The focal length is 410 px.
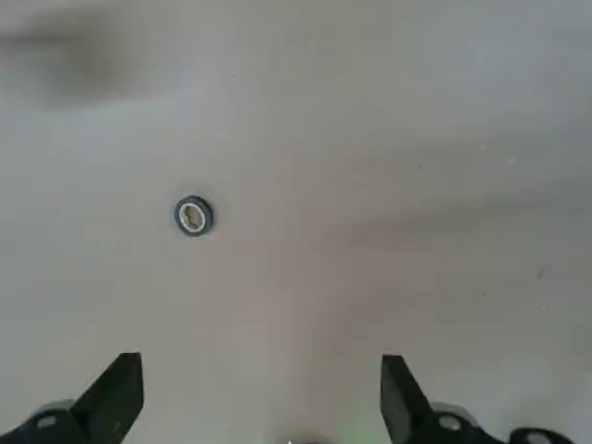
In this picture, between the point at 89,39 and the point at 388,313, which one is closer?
the point at 89,39

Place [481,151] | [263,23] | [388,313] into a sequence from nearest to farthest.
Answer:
[263,23], [481,151], [388,313]

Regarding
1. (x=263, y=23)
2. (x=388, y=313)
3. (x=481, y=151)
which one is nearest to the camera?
(x=263, y=23)

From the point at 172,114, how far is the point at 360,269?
338mm

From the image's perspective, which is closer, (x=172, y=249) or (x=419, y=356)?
(x=172, y=249)

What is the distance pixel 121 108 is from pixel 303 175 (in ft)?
0.850

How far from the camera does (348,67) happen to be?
52.4 cm

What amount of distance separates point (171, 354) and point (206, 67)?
42.7cm

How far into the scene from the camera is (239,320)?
2.003 ft

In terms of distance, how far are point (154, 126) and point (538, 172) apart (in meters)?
0.521

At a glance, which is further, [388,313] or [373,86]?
[388,313]

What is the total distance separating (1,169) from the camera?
0.556 meters

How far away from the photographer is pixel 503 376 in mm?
634

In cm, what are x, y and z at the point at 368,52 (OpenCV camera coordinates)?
(9.1, -21.5, 51.9)

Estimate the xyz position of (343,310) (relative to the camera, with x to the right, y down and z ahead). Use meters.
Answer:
(0.070, 0.132, 0.607)

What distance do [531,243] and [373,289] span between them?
0.761 ft

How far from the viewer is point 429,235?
1.898 ft

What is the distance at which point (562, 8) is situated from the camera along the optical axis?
0.507 m

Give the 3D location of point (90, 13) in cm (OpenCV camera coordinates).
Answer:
(-25.9, -26.4, 50.7)

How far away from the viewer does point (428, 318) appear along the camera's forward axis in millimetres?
610

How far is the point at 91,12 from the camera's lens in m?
0.507

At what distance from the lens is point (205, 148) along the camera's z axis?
1.797 ft

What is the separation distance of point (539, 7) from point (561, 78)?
0.298 ft
